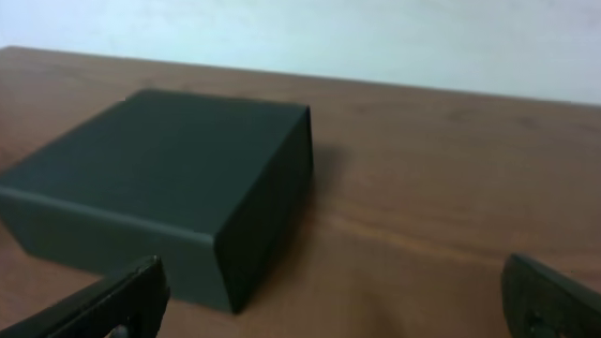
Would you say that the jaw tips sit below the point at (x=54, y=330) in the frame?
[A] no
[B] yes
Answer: A
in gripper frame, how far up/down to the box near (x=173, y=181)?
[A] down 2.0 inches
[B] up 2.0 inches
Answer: A
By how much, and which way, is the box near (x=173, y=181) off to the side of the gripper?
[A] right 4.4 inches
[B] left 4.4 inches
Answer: B
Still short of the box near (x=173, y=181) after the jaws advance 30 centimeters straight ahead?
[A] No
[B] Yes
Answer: A
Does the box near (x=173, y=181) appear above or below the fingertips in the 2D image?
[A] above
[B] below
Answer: A
